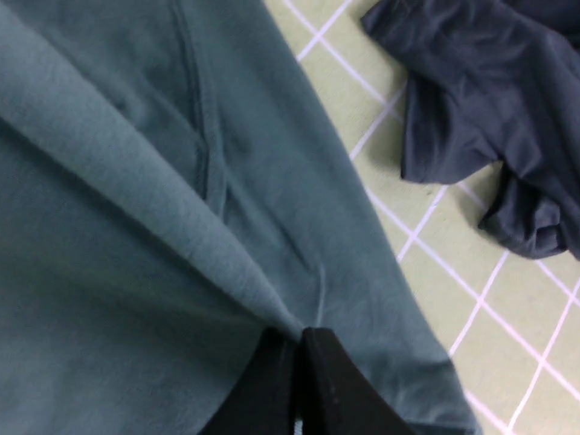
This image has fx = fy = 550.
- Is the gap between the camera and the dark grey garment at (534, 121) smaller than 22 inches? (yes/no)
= Yes
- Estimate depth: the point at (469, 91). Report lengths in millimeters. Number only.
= 255
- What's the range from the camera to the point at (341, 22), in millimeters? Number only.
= 262
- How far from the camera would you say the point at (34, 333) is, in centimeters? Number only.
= 16.9
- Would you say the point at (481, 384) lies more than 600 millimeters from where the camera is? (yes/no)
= No
